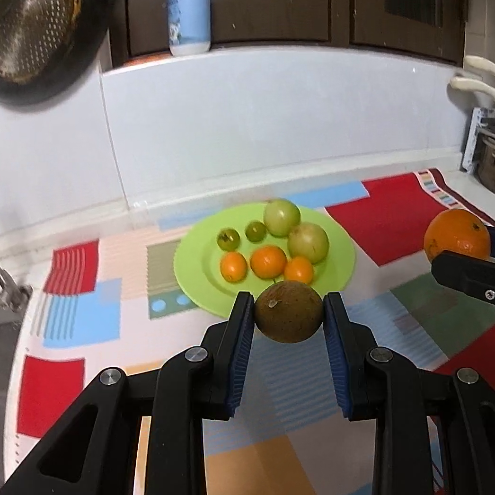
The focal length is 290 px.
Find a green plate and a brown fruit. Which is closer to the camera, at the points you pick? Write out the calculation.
Green plate: pixel (198, 256), depth ≈ 34.6 cm
Brown fruit: pixel (290, 309), depth ≈ 10.7 cm
Compare the depths: 10.7 < 34.6
Answer: brown fruit
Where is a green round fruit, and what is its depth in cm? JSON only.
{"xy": [229, 241], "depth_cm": 35.8}
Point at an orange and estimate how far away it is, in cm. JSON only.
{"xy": [455, 230], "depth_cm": 13.5}
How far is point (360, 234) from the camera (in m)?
0.405
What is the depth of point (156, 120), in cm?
34.8
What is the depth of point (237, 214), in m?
0.418
